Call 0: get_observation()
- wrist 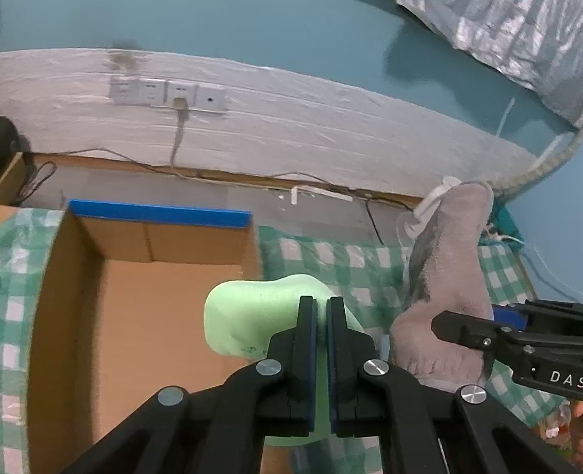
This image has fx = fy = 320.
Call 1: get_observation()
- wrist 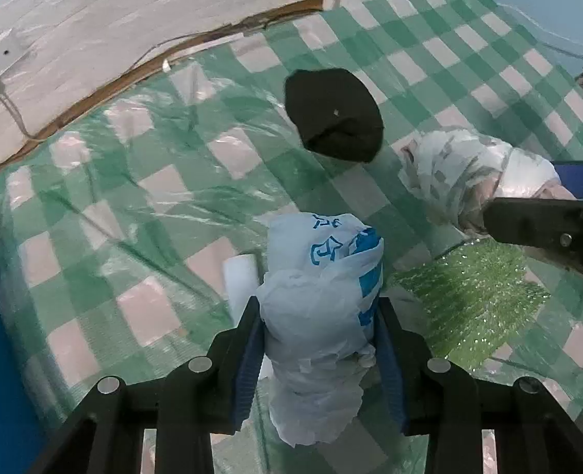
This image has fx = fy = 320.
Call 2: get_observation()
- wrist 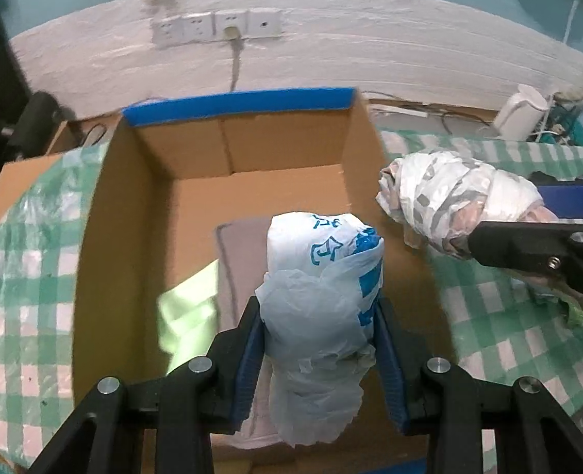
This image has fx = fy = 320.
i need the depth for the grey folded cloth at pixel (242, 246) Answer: 281 mm.
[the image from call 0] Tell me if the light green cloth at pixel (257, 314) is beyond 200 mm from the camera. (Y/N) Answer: N.
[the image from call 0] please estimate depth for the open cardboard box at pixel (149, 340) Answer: 343 mm.
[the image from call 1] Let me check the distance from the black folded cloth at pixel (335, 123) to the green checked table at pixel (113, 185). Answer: 154 mm.
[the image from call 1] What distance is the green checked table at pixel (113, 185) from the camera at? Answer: 194 mm.
